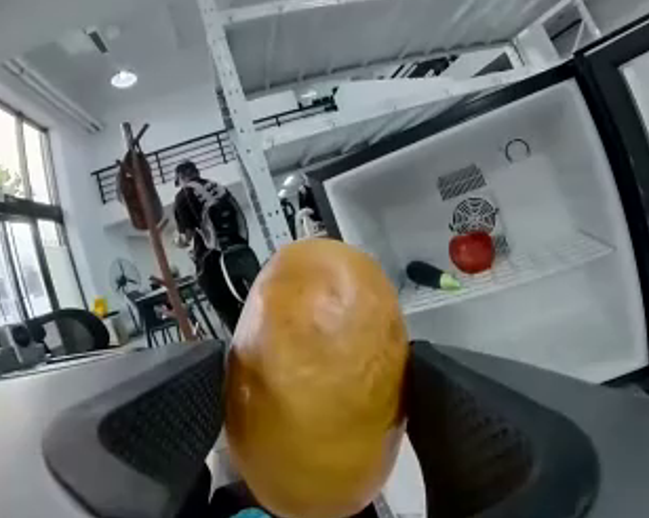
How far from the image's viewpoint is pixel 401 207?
63.4 centimetres

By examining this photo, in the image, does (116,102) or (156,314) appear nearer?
(156,314)

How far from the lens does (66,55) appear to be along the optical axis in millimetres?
3383

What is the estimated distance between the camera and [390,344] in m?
0.094

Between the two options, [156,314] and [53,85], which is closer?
[156,314]

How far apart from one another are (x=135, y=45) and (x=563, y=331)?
5.942 m

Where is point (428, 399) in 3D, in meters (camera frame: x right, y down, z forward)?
(0.030, 0.041, 0.090)

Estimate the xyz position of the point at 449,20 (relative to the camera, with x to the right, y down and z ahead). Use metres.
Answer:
(0.608, -1.085, 1.162)

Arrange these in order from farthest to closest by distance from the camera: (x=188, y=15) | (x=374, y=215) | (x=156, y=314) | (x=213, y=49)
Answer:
(x=188, y=15)
(x=156, y=314)
(x=213, y=49)
(x=374, y=215)

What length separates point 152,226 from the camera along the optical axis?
0.964 m

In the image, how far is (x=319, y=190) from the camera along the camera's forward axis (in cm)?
47.2

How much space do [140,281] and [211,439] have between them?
6264 mm

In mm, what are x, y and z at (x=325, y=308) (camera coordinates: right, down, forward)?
(0, 14, 93)

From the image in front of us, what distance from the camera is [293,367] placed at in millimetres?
88

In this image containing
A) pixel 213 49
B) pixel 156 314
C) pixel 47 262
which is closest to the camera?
pixel 213 49

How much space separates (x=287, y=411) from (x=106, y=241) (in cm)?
685.6

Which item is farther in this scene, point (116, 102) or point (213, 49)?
point (116, 102)

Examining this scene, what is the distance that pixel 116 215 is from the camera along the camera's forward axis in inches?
221.76

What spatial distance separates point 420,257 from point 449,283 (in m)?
0.141

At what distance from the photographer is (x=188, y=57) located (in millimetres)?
4776

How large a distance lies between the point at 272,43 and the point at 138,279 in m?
5.537

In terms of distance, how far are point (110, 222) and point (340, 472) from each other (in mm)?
6956

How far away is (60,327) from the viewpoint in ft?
2.267
